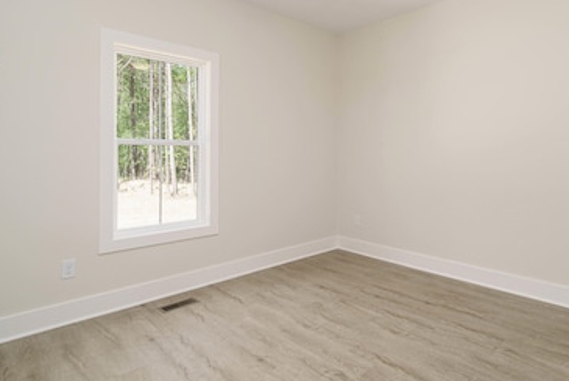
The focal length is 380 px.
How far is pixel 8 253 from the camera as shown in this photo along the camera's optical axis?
9.19ft

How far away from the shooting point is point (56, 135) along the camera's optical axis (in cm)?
288

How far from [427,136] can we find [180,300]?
8.83 ft

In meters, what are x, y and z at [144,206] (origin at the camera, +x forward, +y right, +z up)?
(3.44, -1.13, -0.11)

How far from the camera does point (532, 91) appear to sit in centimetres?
280

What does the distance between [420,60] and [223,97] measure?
202cm

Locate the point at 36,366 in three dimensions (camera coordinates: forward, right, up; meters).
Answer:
(2.48, -1.33, -0.95)

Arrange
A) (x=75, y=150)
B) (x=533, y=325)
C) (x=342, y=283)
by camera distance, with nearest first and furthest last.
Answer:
(x=533, y=325), (x=75, y=150), (x=342, y=283)

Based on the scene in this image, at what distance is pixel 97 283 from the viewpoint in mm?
3136

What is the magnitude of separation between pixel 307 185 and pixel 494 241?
209cm

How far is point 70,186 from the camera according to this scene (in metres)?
2.97

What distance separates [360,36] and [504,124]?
6.71 ft

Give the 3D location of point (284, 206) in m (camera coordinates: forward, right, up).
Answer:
(4.26, 0.05, -0.16)

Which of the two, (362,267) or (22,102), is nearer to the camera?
(22,102)

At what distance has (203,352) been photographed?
251cm

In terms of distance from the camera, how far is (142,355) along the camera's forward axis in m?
2.52

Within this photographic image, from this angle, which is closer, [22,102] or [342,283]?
[22,102]

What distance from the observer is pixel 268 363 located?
2.33 meters

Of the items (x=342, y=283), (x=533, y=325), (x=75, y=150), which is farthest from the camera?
(x=342, y=283)

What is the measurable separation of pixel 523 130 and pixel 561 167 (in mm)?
426

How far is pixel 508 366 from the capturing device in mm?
2085

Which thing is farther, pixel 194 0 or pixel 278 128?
pixel 278 128

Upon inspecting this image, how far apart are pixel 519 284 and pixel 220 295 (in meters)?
2.52
